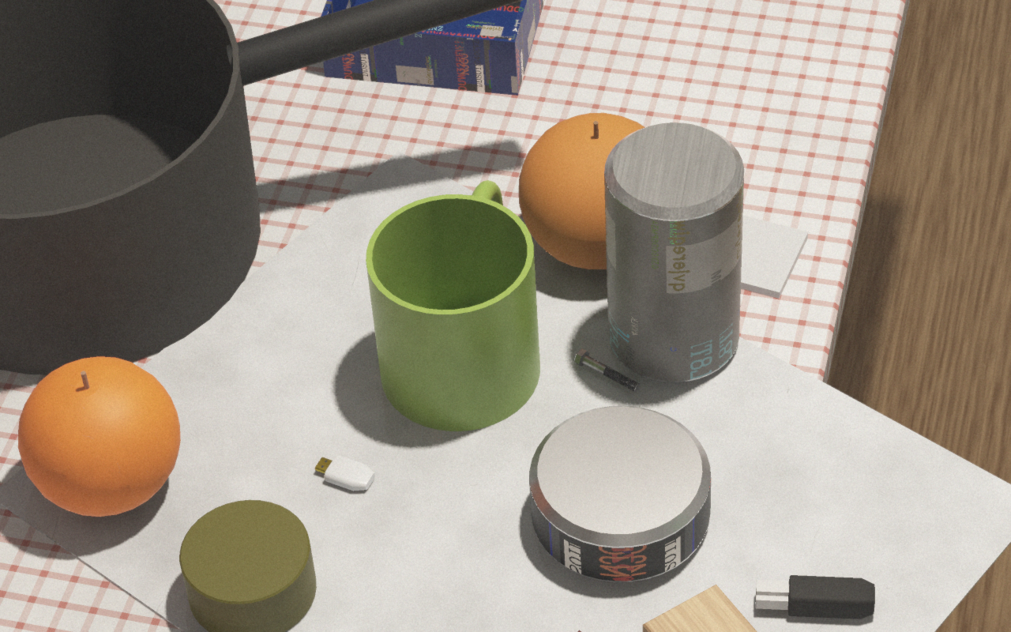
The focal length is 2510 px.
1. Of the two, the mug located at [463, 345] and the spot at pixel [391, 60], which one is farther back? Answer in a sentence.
The spot at pixel [391, 60] is more distant.
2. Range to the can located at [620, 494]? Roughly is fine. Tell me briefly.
Around 1.2 meters.
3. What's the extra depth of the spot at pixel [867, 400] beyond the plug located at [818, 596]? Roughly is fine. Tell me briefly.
Estimated 1.1 meters.
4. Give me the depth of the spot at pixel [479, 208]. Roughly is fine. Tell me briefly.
Roughly 1.2 meters.
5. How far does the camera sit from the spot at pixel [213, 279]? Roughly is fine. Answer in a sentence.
It's roughly 1.3 meters from the lens.
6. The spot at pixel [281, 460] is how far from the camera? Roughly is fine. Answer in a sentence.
The spot at pixel [281, 460] sits about 1.2 meters away.
